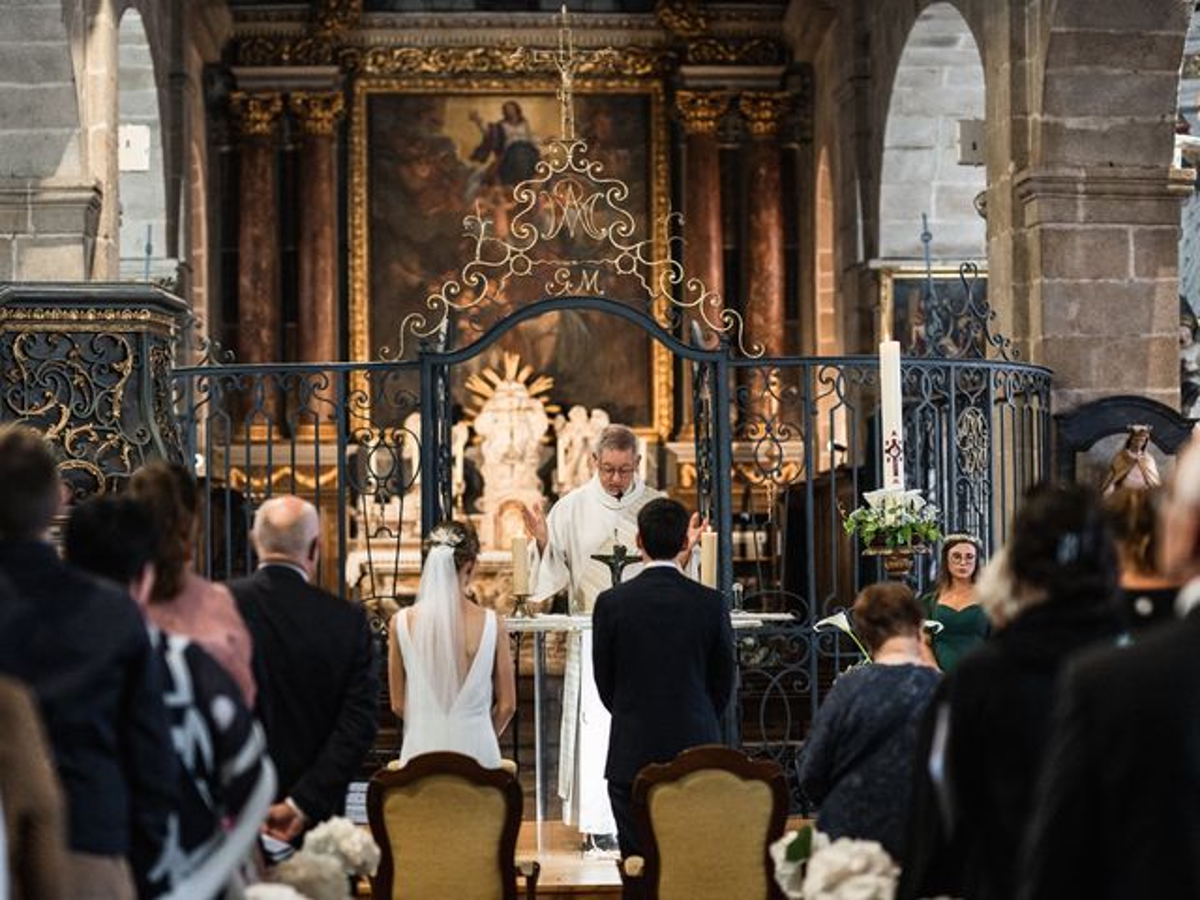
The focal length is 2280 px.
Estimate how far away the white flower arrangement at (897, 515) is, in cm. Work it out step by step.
Edge pixels: (843, 521), (939, 518)
Real size ≈ 37.4 cm
Apparent size = √((939 − 843)² + (521 − 518)²) = 96 px
Distance = focal length × real size / apparent size = 2280 × 37.4 / 96 = 888.2 cm
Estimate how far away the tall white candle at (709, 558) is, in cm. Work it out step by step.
Edge pixels: (708, 530), (708, 586)
Real size ≈ 23.7 cm
Apparent size = 586 − 530 = 56 px
Distance = focal length × real size / apparent size = 2280 × 23.7 / 56 = 964.9 cm
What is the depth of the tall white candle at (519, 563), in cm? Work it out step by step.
Edge pixels: (521, 536), (521, 597)
Real size ≈ 26.1 cm
Apparent size = 597 − 536 = 61 px
Distance = focal length × real size / apparent size = 2280 × 26.1 / 61 = 975.5 cm
